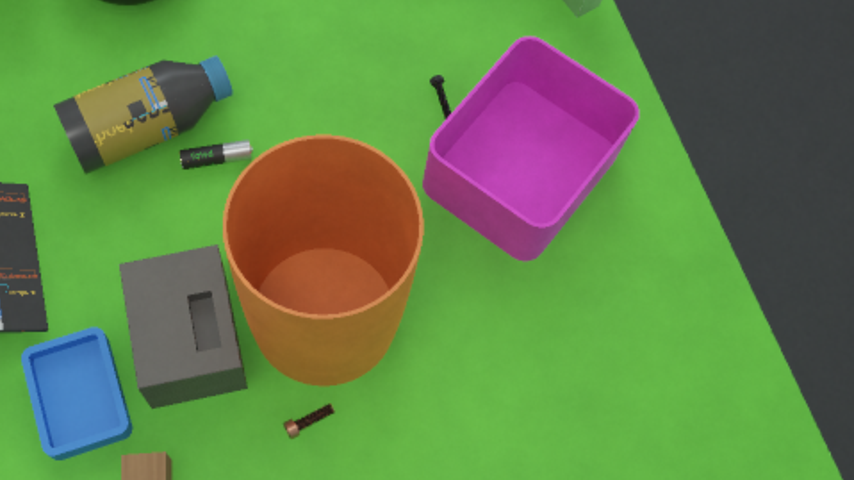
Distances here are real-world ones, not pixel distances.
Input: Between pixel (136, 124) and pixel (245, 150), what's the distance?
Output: 7.8 cm
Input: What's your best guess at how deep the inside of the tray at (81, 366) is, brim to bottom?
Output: 1.1 cm
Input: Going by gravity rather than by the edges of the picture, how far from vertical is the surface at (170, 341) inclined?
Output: 90 deg
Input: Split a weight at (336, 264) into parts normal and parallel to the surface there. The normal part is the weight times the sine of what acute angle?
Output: 90 deg
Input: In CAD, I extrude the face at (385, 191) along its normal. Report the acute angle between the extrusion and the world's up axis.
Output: 90 deg
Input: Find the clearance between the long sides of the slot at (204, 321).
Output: 1.5 cm
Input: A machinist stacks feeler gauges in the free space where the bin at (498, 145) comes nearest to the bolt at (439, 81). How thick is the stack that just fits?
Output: 0.5 cm
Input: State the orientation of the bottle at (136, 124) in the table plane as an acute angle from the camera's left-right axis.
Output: 28 deg
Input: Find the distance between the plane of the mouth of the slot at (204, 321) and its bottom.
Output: 1.2 cm
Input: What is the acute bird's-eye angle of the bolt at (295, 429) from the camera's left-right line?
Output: 30 deg
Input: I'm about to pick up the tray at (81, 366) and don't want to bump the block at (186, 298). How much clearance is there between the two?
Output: 1.5 cm
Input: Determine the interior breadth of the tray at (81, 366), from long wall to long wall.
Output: 4.6 cm
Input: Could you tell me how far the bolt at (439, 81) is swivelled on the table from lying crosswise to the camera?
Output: 75 deg
